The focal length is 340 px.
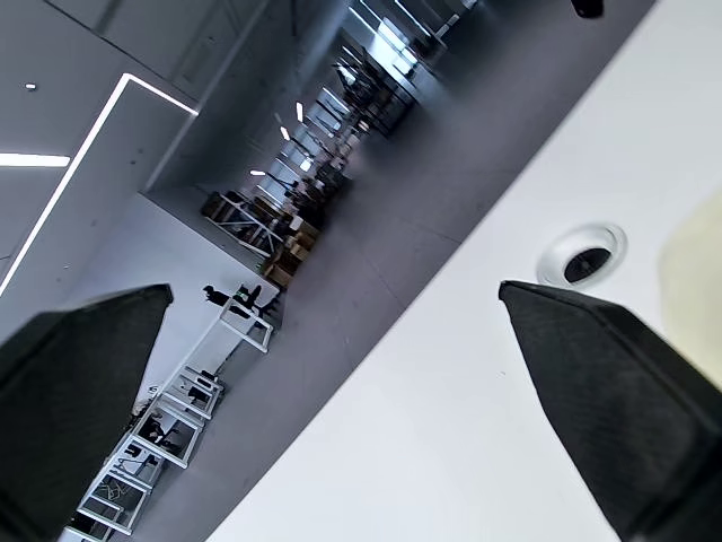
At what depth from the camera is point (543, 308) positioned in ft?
0.253

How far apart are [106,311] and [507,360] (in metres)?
0.297

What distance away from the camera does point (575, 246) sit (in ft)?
1.052

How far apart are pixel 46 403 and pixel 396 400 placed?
376 millimetres

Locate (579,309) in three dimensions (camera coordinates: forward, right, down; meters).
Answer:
(0.065, 0.042, 0.005)

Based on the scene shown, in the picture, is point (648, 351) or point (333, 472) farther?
point (333, 472)

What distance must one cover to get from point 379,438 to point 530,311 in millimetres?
337

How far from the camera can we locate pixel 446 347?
38.4 cm

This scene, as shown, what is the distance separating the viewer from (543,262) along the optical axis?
0.339 meters

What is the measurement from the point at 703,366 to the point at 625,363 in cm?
18.9

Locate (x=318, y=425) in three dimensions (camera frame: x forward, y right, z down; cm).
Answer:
(54.7, -6.8, 22.3)

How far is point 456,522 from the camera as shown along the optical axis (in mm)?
249

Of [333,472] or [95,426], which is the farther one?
[333,472]

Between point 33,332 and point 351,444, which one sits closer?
point 33,332

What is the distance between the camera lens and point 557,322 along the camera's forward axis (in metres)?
0.072

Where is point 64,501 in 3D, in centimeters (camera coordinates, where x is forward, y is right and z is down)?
(5.7, -5.0, 3.7)

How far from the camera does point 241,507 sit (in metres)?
0.587

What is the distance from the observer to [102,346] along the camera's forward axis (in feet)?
0.226

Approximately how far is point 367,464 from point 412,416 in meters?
0.074

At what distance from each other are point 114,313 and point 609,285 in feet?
1.024

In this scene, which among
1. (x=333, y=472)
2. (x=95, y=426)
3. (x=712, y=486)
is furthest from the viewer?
(x=333, y=472)

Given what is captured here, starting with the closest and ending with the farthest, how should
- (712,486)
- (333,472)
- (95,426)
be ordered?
(712,486) → (95,426) → (333,472)

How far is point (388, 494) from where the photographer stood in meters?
0.317
